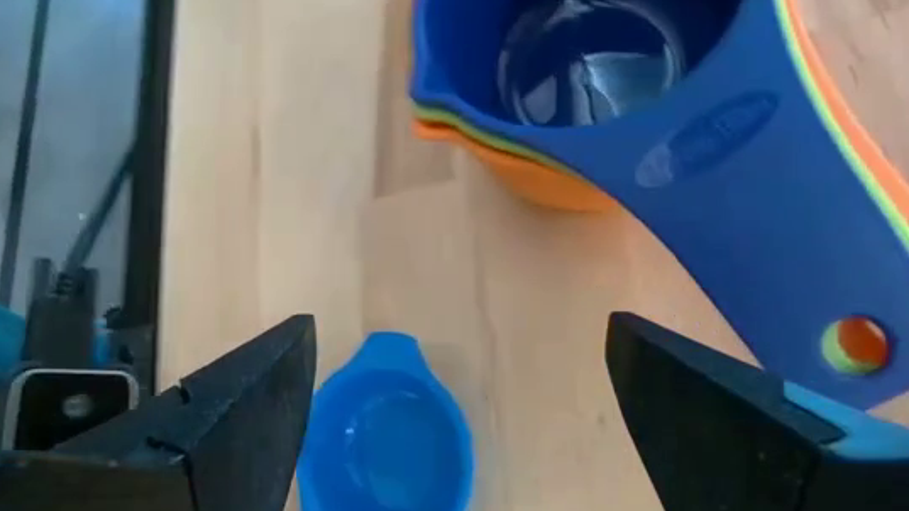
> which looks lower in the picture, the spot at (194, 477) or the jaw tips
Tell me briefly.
The spot at (194, 477) is lower in the picture.
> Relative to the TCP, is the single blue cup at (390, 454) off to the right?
no
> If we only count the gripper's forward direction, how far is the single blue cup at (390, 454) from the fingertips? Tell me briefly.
3.4 cm.
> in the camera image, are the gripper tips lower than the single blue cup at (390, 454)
No.
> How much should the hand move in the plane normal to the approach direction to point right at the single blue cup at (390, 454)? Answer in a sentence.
Shift 1.8 cm left and 6.0 cm down.
